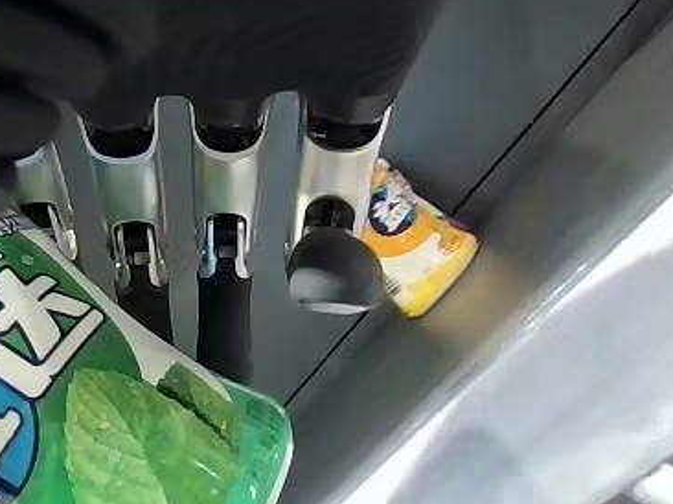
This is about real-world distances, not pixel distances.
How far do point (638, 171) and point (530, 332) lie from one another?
2.06 inches

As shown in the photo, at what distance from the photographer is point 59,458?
3.27 inches

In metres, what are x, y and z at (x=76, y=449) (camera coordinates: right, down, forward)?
(-0.041, 0.031, 0.084)

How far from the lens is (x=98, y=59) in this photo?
0.066 m

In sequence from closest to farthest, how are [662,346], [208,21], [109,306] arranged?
1. [208,21]
2. [109,306]
3. [662,346]

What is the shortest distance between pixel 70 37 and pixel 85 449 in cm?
6.1

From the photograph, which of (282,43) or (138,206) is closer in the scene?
(282,43)

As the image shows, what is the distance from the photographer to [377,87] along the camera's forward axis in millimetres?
101

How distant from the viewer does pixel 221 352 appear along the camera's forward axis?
0.459ft

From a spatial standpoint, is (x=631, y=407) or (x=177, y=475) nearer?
(x=177, y=475)

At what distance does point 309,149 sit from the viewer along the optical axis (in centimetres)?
13.1

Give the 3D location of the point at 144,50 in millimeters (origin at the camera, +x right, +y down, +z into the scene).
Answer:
(-24, -26, 73)

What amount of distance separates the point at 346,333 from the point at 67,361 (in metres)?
0.323

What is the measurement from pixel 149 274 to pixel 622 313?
12.0 cm

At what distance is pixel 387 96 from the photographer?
0.354 ft

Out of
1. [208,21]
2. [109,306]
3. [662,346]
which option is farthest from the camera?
[662,346]

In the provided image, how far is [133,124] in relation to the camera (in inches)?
4.08

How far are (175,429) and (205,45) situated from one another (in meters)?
0.060

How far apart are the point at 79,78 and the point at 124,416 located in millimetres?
53

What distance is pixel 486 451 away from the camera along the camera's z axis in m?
0.173

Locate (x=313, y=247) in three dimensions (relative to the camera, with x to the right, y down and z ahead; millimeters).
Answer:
(-5, -1, 122)

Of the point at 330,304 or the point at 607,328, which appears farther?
the point at 607,328

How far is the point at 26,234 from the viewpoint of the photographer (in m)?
0.098
